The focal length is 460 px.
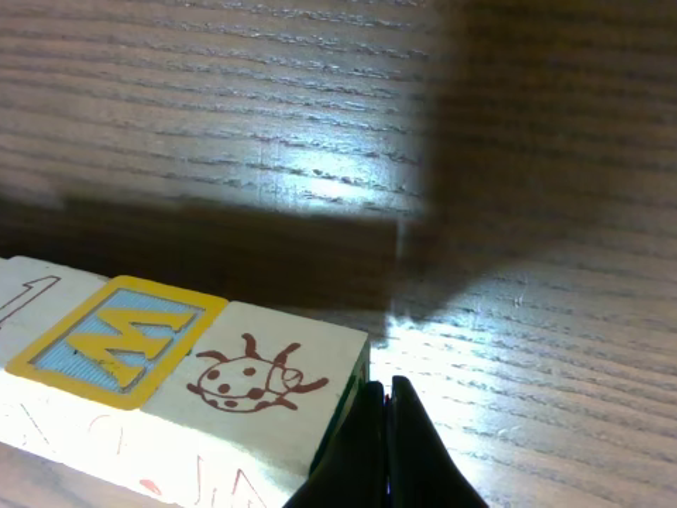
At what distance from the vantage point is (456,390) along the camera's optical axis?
112mm

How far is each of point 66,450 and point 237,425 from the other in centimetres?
4.2

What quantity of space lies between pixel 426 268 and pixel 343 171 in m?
0.03

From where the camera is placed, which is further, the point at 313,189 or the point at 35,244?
the point at 35,244

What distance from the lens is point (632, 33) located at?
0.07 metres

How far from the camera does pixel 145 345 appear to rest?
0.304 feet

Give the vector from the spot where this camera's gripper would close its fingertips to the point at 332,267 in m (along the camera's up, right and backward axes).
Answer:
(0.031, -0.009, -0.010)

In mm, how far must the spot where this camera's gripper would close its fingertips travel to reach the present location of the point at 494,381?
33

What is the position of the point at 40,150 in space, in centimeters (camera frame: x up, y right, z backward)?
(2.4, -7.0, -11.2)

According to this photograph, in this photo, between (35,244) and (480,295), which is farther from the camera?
(35,244)

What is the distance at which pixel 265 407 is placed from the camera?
0.08m

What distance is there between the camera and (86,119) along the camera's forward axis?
0.10 m

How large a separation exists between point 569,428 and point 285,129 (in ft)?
0.32

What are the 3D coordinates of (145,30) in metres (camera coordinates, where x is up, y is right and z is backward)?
(0.044, -0.037, -0.092)

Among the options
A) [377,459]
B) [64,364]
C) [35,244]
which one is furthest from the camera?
[35,244]

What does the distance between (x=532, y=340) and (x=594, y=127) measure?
1.87 inches

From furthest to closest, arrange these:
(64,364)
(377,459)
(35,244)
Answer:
1. (35,244)
2. (64,364)
3. (377,459)

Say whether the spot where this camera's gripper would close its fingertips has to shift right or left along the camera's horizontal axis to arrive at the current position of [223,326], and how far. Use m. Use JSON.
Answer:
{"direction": "left", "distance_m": 0.031}

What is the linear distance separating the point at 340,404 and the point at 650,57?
7.8cm

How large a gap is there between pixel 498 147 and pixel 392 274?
35mm

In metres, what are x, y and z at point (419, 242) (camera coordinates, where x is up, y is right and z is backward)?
(0.003, 0.017, -0.096)

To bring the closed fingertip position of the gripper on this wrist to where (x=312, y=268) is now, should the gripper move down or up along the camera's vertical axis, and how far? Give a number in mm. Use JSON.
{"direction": "up", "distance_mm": 31}

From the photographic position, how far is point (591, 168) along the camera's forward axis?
80 mm

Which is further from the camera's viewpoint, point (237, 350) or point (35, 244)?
point (35, 244)

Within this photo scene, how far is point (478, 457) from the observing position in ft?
0.39

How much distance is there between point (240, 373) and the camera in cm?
8.6

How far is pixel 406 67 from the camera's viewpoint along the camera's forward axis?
0.08 m
